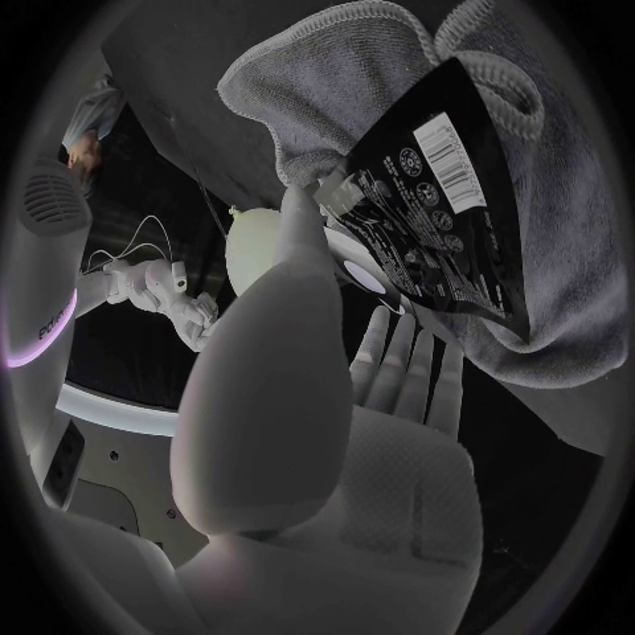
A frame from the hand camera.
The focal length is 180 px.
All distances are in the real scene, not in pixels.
direct distance the point at (x=286, y=126)–the point at (x=176, y=344): 59 inches
greater camera distance (the point at (x=327, y=123), the point at (x=278, y=196)): the point at (x=278, y=196)
farthest of the point at (x=286, y=126) and the point at (x=173, y=377): the point at (x=173, y=377)
depth of the point at (x=331, y=148): 4 inches
depth at the point at (x=327, y=146): 4 inches
depth of the point at (x=176, y=344): 44 inches
